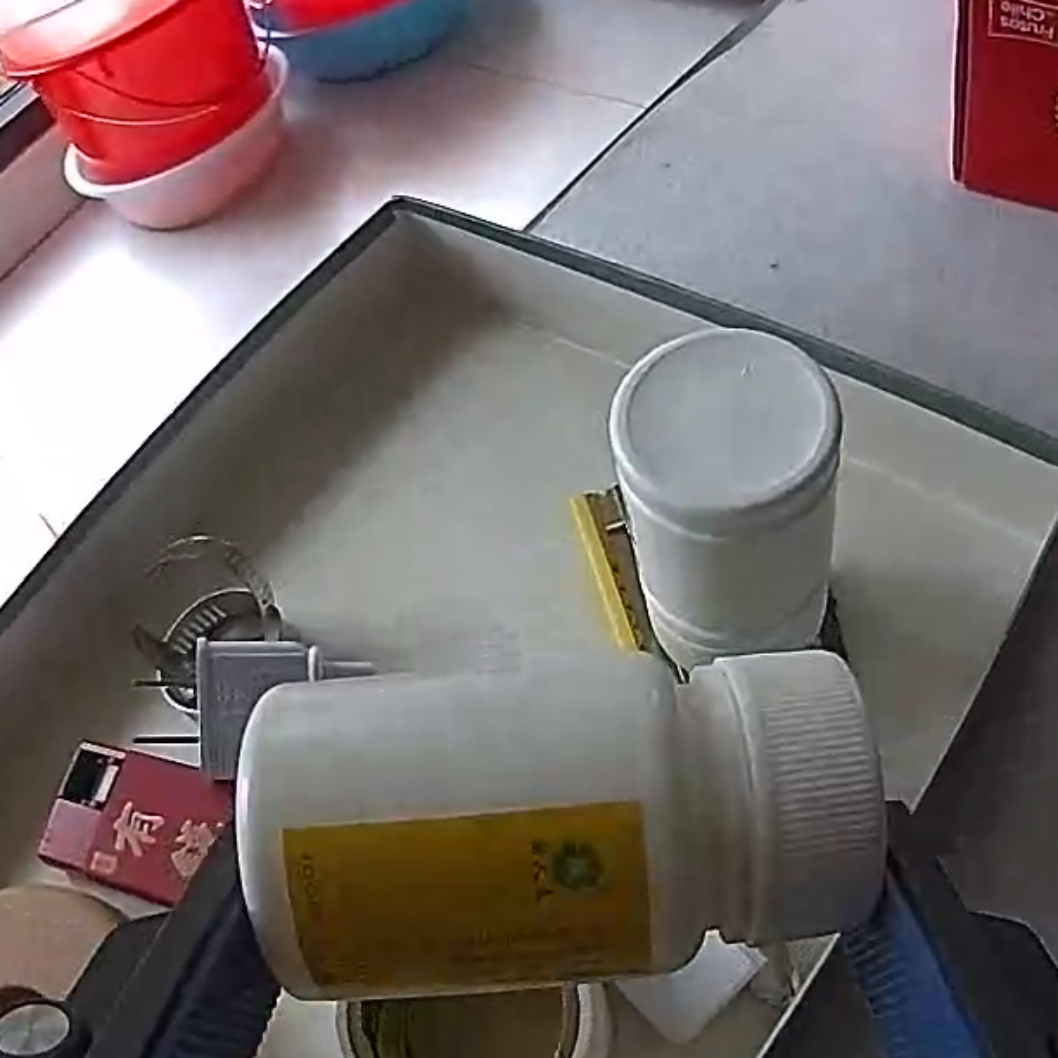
[INFO] width of the white bottle seen at (564, 816) in scene: 31 mm
[INFO] measured depth of the small tape roll seen at (26, 943): 208 mm
